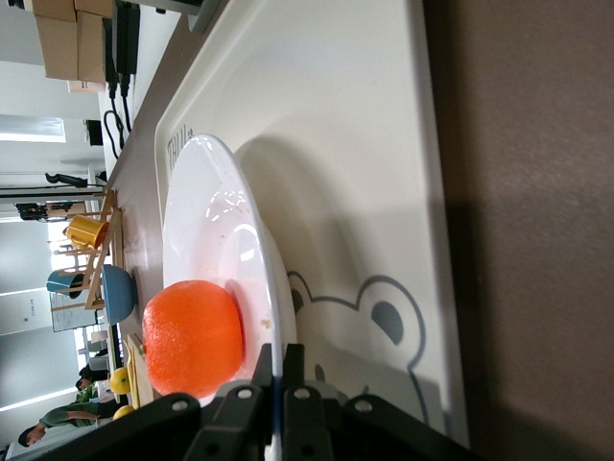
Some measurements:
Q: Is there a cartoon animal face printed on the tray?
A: Yes, a cartoon animal face is printed on the tray.
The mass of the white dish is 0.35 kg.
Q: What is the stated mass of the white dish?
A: The stated mass of the white dish is 0.35 kg.
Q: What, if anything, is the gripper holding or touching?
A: The rim of the white dish
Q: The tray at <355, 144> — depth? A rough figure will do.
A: Roughly 15 centimetres.
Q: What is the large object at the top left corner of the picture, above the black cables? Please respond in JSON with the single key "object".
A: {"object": "cardboard box"}
